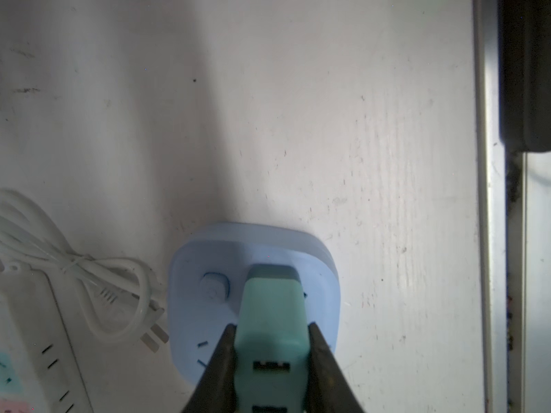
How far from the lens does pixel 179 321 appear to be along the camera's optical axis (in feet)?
0.44

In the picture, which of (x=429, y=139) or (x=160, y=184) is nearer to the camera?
(x=429, y=139)

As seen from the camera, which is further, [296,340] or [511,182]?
[511,182]

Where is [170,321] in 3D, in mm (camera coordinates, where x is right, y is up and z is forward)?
(-61, -62, 134)

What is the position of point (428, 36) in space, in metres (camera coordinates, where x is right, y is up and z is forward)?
(0.074, 0.077, 0.112)

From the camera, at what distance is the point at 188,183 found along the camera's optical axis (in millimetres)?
145

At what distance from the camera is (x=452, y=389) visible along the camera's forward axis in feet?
0.52

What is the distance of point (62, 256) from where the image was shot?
0.17 metres

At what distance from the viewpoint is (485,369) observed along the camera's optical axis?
0.505ft

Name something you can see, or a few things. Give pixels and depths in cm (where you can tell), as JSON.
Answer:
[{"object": "coiled cord", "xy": [66, 267]}, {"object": "light blue socket block", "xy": [192, 304], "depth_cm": 13.0}, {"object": "mint-green plug", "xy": [272, 314], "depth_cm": 8.6}]

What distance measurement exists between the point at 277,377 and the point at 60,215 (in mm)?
181

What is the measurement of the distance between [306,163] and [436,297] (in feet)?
0.36

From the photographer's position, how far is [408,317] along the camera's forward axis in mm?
150

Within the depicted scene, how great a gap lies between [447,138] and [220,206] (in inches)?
5.16

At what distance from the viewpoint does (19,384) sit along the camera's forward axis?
6.51 inches

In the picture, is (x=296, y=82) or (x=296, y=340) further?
(x=296, y=82)

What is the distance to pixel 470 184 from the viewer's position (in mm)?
127

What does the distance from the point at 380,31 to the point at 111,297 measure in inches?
9.26
